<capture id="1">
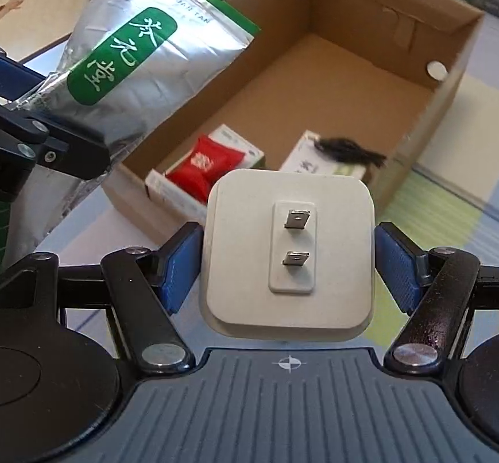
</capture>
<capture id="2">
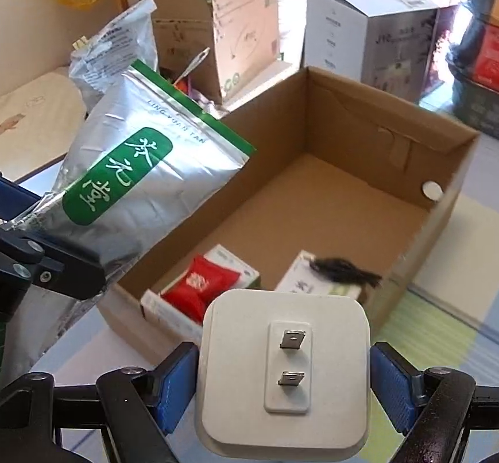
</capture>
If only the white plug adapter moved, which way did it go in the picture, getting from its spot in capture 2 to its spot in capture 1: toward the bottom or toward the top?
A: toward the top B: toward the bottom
A
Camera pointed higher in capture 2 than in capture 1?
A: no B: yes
B
